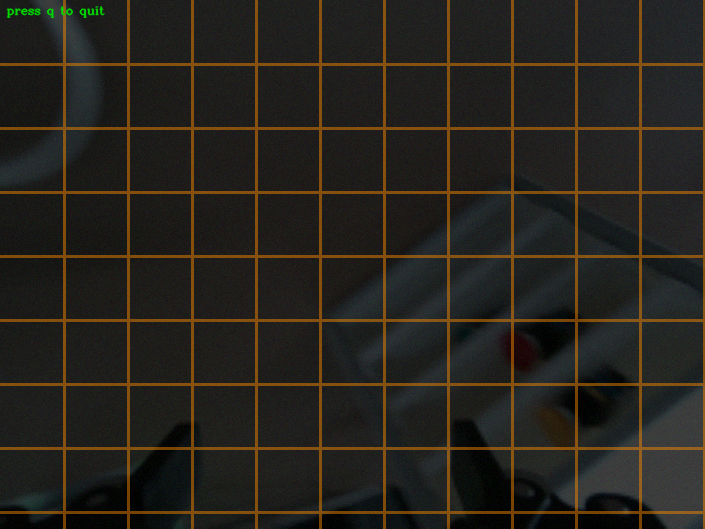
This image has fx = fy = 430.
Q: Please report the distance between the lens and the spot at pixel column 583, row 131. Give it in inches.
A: 19.8 in
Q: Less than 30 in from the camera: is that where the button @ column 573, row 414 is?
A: Yep
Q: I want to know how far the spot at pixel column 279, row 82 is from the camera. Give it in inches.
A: 14.0 in
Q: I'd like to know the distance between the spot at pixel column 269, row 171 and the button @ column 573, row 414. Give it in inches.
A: 12.9 in
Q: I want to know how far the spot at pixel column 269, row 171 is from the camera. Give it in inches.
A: 15.5 in
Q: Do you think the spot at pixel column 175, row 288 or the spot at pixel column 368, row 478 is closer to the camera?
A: The spot at pixel column 175, row 288
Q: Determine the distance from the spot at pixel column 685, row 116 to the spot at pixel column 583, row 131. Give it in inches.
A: 6.7 in
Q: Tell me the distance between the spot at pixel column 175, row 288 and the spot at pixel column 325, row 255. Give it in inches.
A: 6.1 in
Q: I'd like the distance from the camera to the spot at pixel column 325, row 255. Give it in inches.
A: 18.4 in
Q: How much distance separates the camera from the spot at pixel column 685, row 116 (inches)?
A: 21.8 in
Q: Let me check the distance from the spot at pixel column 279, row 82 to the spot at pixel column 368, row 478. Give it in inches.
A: 26.4 in
